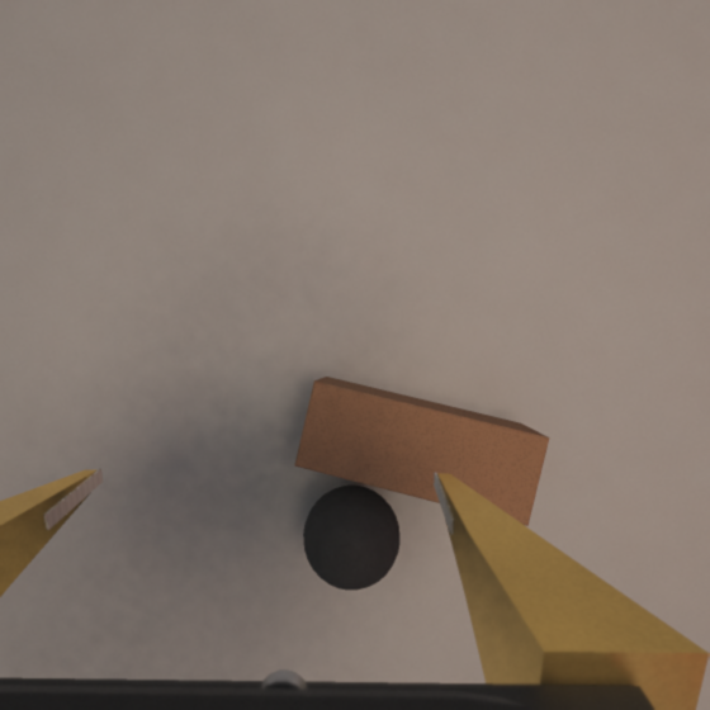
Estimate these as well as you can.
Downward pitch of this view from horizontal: 86°
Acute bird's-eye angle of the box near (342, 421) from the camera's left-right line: 13°
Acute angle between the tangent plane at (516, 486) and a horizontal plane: 0°
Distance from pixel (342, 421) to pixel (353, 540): 4.7 cm
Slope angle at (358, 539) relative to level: 22°
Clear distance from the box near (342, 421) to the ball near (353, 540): 0.7 cm
